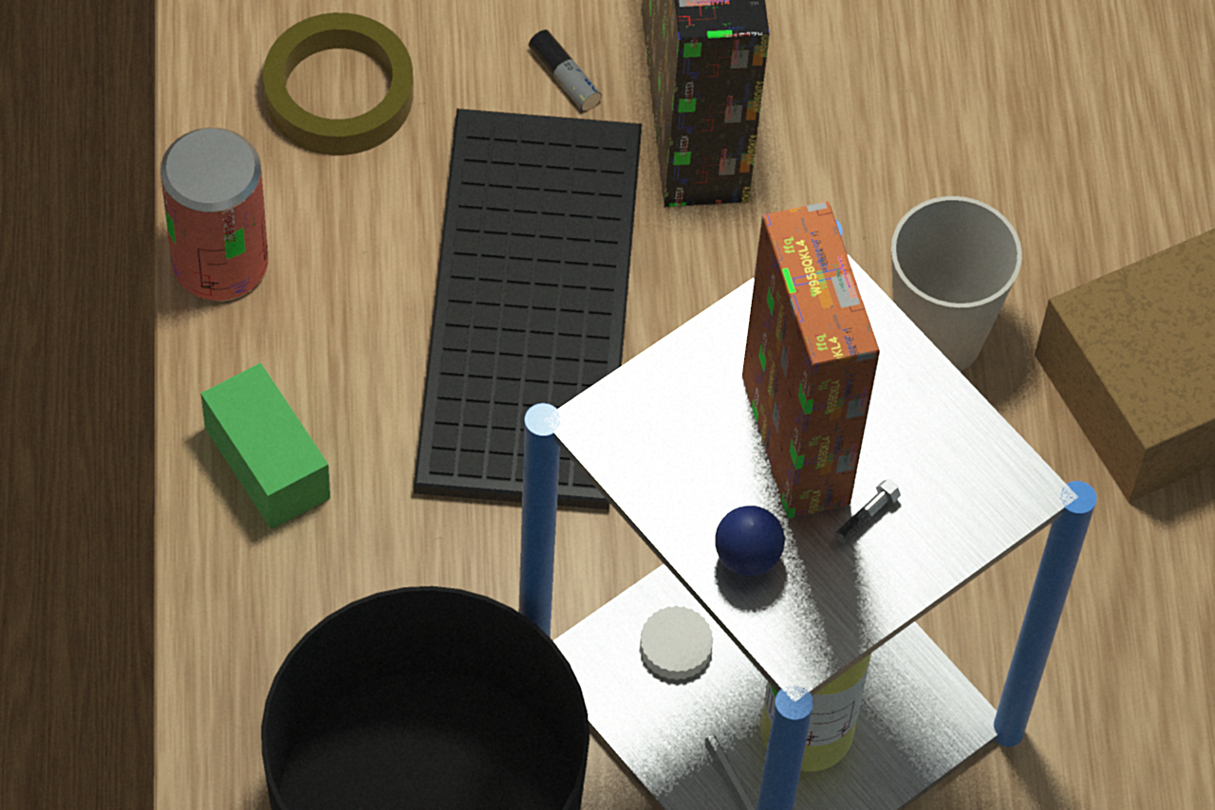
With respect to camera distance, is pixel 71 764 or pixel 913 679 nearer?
pixel 913 679

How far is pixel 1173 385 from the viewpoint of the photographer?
2.531 metres

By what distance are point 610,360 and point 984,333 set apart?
0.251m

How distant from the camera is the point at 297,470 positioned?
250.8 cm

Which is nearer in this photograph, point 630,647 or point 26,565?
point 630,647

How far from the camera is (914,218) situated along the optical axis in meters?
2.553

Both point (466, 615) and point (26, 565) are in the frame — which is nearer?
point (466, 615)

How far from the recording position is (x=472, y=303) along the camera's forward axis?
2614 millimetres

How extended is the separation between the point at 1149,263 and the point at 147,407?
1.346 meters

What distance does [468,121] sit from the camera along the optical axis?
8.802ft

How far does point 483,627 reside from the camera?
7.949ft

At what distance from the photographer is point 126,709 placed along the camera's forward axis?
3.502 metres

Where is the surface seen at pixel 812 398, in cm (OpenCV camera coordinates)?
(11.0, -0.3, 207.3)

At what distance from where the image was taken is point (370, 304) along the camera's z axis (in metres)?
2.627

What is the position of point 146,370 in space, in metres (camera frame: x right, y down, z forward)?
(-0.439, -0.033, 3.677)

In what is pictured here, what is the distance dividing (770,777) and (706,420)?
0.208 meters

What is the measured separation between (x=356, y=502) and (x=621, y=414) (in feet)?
1.237
